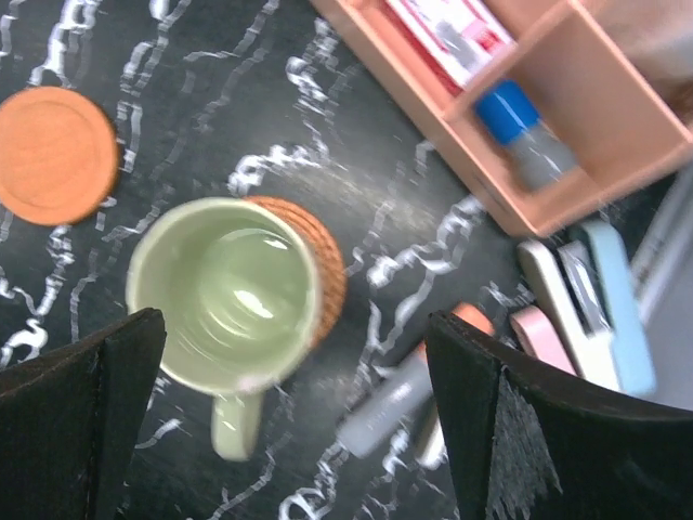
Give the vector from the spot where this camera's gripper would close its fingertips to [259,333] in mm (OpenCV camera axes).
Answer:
(-37, 26, 139)

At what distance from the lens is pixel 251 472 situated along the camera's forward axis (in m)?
0.306

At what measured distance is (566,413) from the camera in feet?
0.231

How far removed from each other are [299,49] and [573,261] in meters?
0.212

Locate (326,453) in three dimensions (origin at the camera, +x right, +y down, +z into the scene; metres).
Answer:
(-0.014, 0.127, 0.306)

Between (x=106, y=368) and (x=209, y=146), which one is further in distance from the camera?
(x=209, y=146)

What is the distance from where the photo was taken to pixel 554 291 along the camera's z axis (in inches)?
10.87

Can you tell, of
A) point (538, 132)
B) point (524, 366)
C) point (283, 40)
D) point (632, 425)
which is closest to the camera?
point (632, 425)

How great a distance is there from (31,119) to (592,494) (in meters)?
0.350

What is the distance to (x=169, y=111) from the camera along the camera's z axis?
0.978ft

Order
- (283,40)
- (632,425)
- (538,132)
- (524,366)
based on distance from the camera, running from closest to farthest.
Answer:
(632,425)
(524,366)
(538,132)
(283,40)

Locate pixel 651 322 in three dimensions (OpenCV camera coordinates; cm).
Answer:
(19.0, 3.9, 30.4)

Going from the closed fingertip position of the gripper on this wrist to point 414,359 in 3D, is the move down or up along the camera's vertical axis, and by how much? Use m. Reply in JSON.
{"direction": "down", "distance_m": 0.042}

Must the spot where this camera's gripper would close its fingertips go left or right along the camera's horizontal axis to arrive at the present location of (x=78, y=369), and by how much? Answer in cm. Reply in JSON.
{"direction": "left", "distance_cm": 3.7}

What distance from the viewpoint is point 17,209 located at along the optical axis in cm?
29.2

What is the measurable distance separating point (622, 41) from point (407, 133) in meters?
0.118

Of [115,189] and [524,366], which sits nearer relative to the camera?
[524,366]

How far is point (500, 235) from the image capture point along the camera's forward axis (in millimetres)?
303

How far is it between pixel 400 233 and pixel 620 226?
137mm

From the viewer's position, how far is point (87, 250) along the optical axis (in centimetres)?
30.0

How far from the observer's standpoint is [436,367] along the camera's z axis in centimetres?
13.9

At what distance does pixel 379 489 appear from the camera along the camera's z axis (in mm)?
307

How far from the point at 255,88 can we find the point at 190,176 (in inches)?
2.77

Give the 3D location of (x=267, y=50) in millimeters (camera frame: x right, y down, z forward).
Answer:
(-51, -134, 298)

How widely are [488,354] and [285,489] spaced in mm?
252

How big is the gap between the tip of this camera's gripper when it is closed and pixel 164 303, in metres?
0.106

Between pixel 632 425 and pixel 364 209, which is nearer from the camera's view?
pixel 632 425
